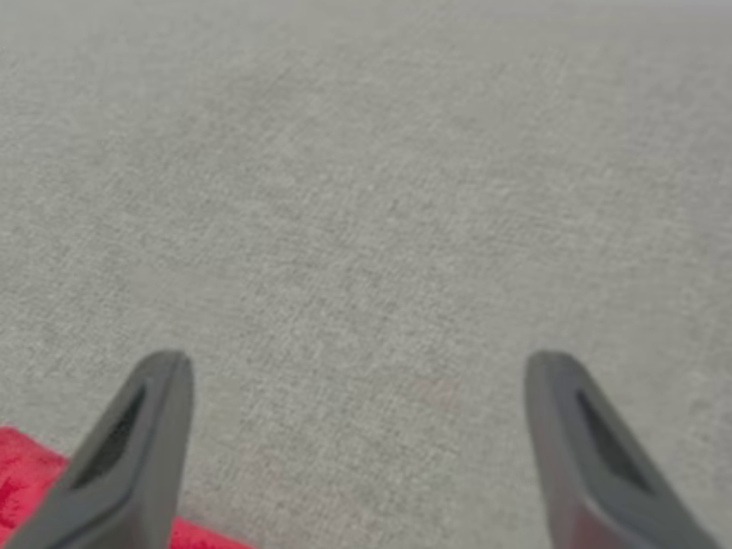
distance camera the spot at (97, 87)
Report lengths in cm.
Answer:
43
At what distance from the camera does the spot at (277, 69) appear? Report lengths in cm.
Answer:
40
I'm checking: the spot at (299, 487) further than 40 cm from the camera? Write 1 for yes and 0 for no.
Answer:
0
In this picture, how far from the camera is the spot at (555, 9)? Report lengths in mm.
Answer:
405
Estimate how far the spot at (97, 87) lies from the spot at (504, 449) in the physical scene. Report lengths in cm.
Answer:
30
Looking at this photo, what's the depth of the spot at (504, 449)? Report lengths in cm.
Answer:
24
